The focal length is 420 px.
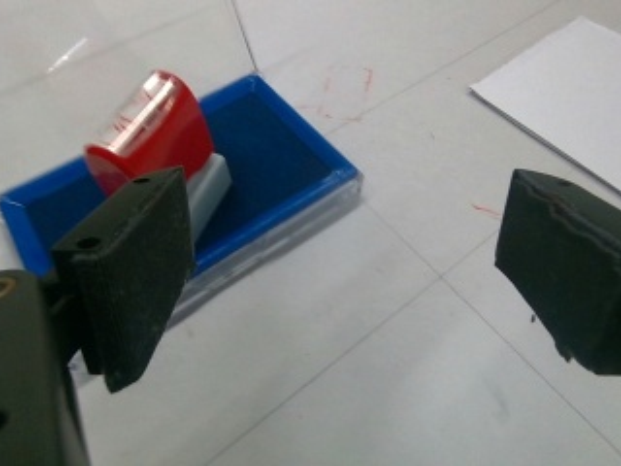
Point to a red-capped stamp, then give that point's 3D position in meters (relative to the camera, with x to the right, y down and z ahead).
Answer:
(154, 136), at (-0.050, -0.031, 0.136)

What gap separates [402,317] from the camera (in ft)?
0.541

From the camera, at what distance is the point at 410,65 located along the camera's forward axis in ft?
0.799

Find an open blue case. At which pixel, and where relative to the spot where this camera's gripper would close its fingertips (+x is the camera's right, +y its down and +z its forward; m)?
[295, 169], offset (-0.013, -0.023, 0.079)

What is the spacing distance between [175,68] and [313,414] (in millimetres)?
205

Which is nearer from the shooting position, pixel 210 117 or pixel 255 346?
pixel 255 346

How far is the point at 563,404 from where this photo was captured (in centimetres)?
14.6

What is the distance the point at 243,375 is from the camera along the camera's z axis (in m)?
0.155

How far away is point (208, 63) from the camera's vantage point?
25.0 cm

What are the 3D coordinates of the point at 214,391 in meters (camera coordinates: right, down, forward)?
(-0.035, 0.057, 0.152)

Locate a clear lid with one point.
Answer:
[53, 66]

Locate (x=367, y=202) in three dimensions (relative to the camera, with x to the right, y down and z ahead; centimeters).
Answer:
(2.6, -1.4, 19.4)

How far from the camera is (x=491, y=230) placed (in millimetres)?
184

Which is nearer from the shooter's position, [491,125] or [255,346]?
[255,346]

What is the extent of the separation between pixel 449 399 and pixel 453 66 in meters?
0.184

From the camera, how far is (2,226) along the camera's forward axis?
0.192m

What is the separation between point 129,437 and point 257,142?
0.129 metres

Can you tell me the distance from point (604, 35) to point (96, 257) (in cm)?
30.5

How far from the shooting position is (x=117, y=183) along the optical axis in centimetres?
13.8

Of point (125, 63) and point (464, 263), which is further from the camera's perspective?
point (125, 63)
